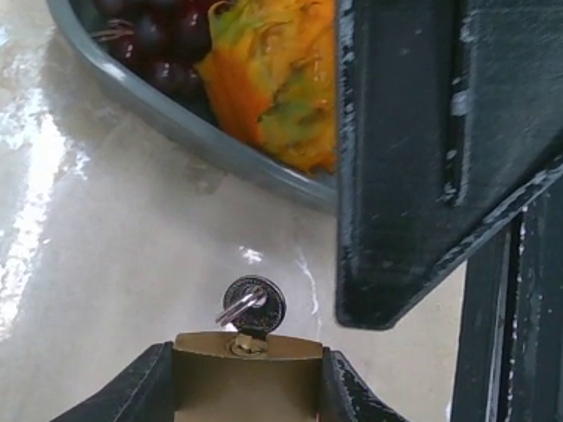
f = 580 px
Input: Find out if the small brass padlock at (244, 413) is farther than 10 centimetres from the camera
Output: Yes.
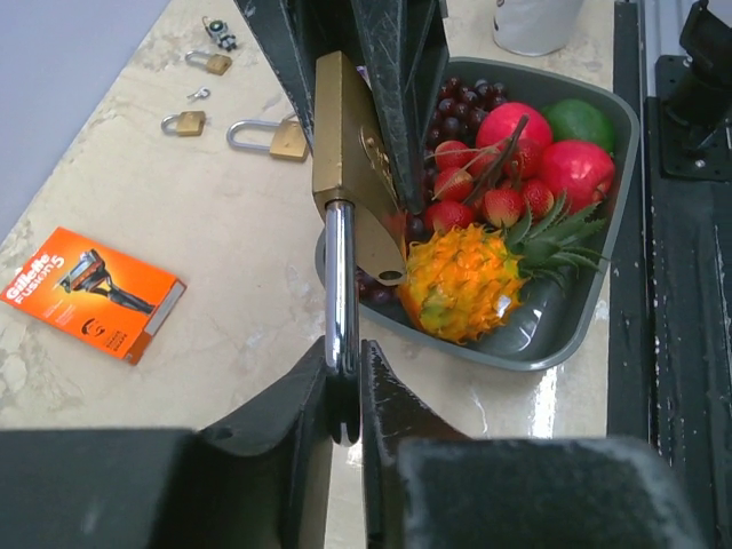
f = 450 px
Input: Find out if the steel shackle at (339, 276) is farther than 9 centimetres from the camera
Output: Yes.
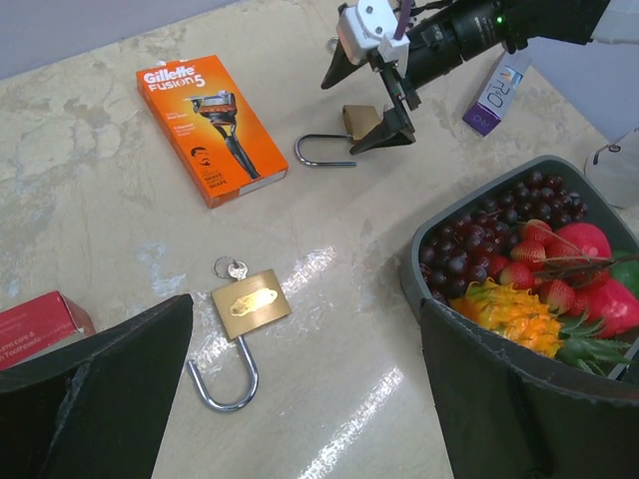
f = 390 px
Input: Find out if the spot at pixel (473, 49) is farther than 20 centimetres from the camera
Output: Yes.
